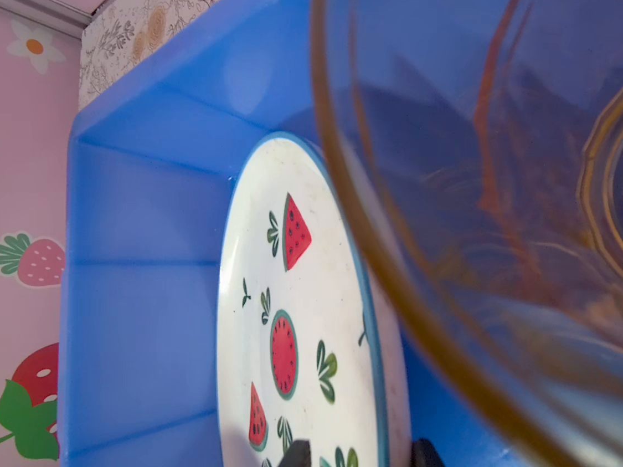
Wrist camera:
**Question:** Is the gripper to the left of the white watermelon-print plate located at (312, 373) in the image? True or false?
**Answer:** False.

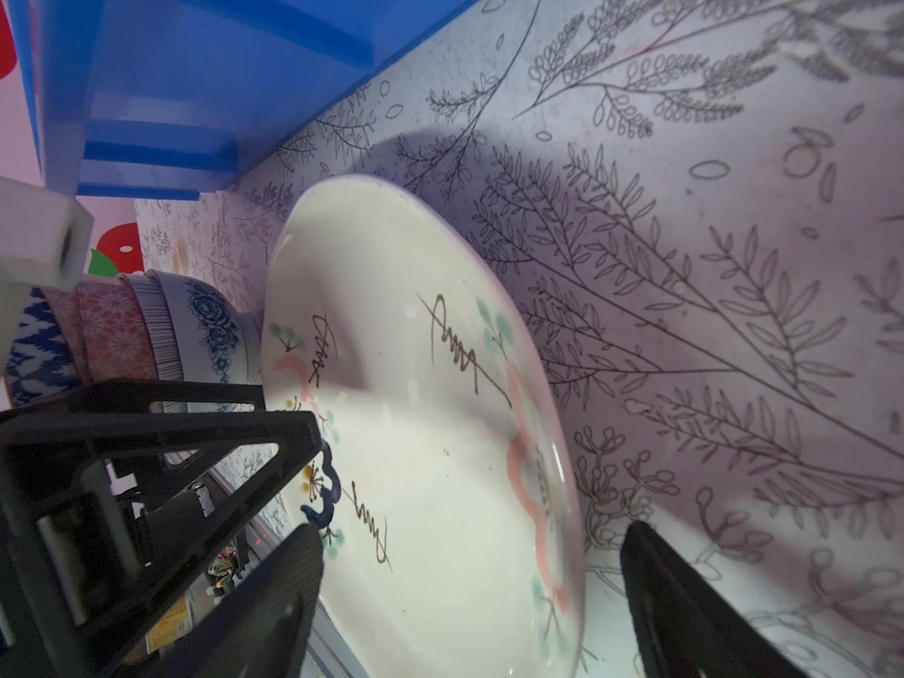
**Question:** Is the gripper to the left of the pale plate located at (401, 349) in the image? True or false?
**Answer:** False.

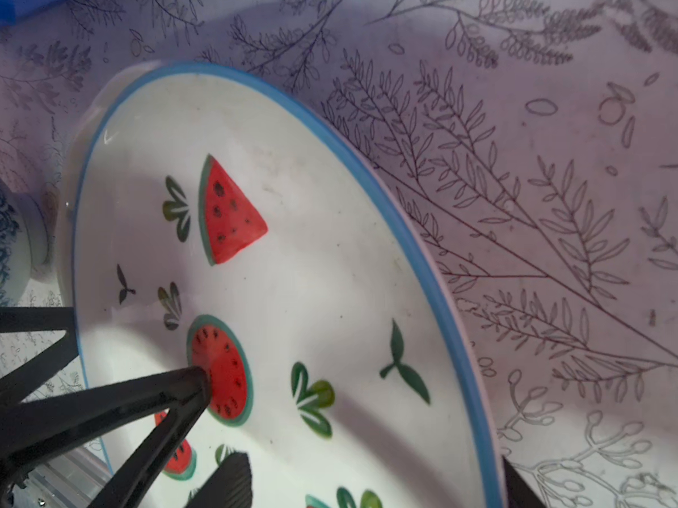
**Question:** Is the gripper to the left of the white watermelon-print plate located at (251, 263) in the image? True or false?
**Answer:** False.

